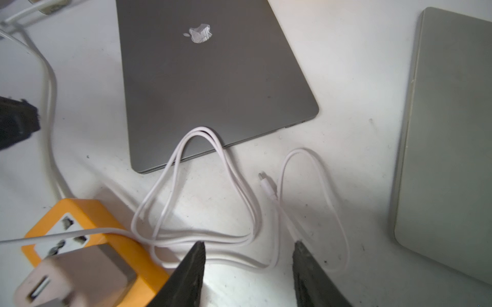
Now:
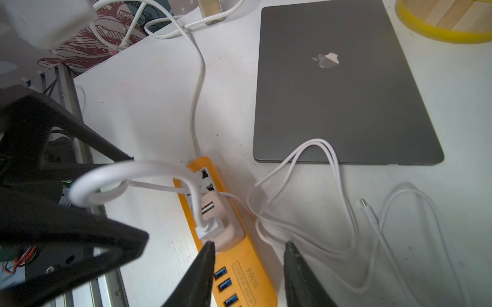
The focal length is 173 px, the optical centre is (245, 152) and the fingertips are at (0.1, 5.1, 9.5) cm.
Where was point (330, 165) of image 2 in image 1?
[217, 151]
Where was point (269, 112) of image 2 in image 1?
[144, 111]
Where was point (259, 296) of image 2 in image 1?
out of view
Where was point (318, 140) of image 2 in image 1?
[198, 130]
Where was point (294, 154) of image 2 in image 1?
[176, 153]
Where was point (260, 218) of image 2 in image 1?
[154, 242]
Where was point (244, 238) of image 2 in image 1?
[134, 281]
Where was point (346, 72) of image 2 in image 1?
[221, 43]
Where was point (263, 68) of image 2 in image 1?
[129, 59]
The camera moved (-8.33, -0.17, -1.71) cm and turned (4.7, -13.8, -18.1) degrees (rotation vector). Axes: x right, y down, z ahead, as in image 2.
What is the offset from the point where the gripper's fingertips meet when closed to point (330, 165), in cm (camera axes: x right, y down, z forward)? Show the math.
Same point in image 1: (217, 151)
Lens distortion: small
With the camera's turn undone = (217, 151) rotated by (-4.7, 13.8, 18.1) degrees = (258, 163)
Disparity in x = 258 - 330 = -72 px
Pixels from centre = 258 - 245 = 13 px
Depth = (focal length * move right - pixels from centre * move ahead) / disparity = (173 * (-8.33) - 13 * (-1.71)) / (-72) = (-1441.09 - (-22.23)) / (-72) = -1418.86 / (-72) = 19.7 cm
Right of the camera = (x - centre x) * depth / focal length = (330 - 245) * 19.7 / 173 = 9.7 cm
Down from the camera = (y - centre y) * depth / focal length = (165 - 152) * 19.7 / 173 = 1.5 cm
From the fingertips = (right, down, depth) - fingertips = (9.7, 1.5, 19.7) - (0.1, 5.1, 9.5) = (9.6, -3.6, 10.2) cm
Would the fingertips close on that exact spot? no
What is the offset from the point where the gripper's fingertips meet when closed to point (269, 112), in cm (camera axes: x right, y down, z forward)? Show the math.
Same point in image 1: (144, 111)
Lens distortion: small
With the camera's turn undone = (144, 111) rotated by (-4.7, 13.8, 18.1) degrees = (208, 109)
Disparity in x = 208 - 269 = -61 px
Pixels from centre = 208 - 245 = -37 px
Depth = (focal length * move right - pixels from centre * move ahead) / disparity = (173 * (-8.33) - (-37) * (-1.71)) / (-61) = (-1441.09 - 63.27) / (-61) = -1504.36 / (-61) = 24.7 cm
Right of the camera ≈ 3.4 cm
Down from the camera ≈ -5.3 cm
From the fingertips = (right, down, depth) - fingertips = (3.4, -5.3, 24.7) - (0.1, 5.1, 9.5) = (3.3, -10.4, 15.2) cm
Would the fingertips close on that exact spot? no
